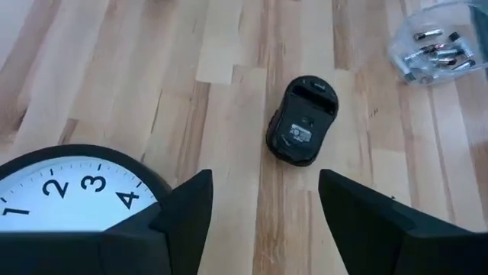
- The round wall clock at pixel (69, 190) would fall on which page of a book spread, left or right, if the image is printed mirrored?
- Right
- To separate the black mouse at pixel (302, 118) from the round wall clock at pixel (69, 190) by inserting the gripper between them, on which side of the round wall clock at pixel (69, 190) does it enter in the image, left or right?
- Right
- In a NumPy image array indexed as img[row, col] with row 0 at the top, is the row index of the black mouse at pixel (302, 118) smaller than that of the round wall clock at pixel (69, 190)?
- Yes
